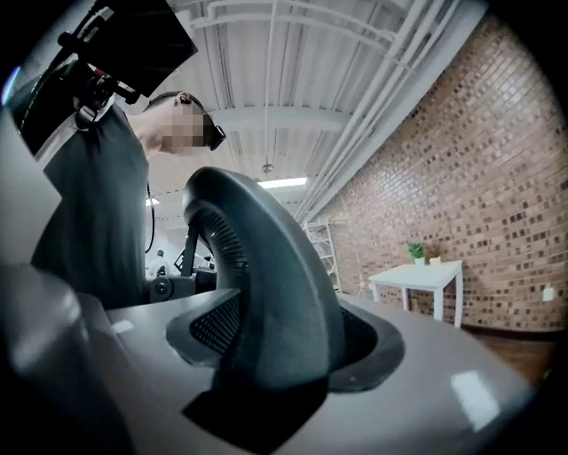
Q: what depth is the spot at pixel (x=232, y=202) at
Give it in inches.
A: ~3.5 in.
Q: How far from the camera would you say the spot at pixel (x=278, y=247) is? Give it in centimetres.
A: ~7.1 cm.
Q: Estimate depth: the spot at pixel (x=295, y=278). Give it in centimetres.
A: ~6.6 cm.
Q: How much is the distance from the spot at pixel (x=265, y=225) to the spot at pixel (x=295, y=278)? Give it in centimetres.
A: ~3.3 cm.
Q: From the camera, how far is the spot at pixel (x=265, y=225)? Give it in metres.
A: ~0.075 m.
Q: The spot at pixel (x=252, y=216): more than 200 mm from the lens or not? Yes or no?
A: No.
